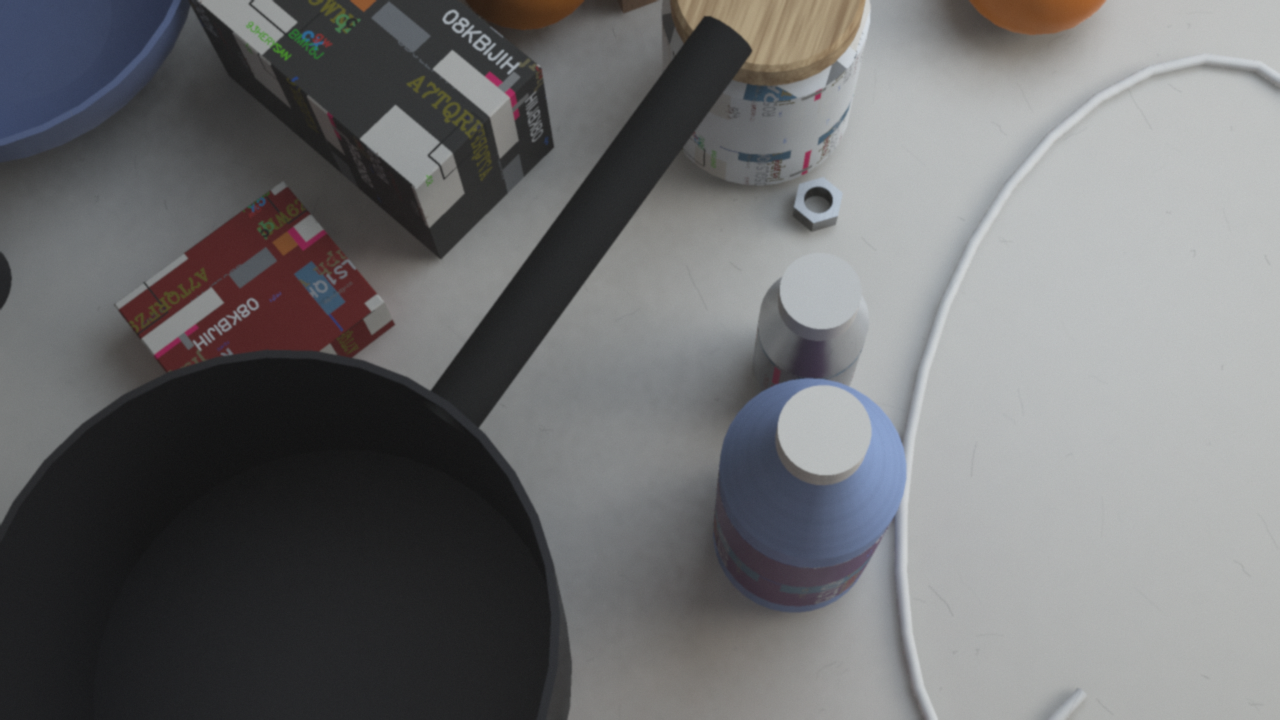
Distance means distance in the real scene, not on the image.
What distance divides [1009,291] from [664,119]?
20.2cm

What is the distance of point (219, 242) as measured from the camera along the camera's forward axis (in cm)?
68.1

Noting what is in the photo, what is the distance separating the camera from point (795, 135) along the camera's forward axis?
2.193 ft

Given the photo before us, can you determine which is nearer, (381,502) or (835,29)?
(835,29)

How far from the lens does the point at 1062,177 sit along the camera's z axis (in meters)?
0.714

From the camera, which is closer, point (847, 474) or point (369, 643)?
point (847, 474)

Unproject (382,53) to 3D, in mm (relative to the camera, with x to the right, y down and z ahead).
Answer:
(-104, -124, 657)

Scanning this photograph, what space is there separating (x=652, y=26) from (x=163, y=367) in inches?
10.46

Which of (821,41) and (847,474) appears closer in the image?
(847,474)

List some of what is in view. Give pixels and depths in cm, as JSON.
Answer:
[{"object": "bottle", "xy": [805, 493], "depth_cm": 53.6}, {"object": "box", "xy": [257, 291], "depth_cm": 67.4}]

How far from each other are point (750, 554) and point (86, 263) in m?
0.329

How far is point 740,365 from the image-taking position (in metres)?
0.690

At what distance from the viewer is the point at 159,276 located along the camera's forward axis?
677 millimetres

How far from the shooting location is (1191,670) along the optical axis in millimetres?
645

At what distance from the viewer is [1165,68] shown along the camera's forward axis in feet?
2.378

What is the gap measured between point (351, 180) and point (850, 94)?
0.221 metres

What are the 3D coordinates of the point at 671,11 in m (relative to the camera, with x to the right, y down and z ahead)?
(0.012, -0.137, 0.639)

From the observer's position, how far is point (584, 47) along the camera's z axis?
0.740 m
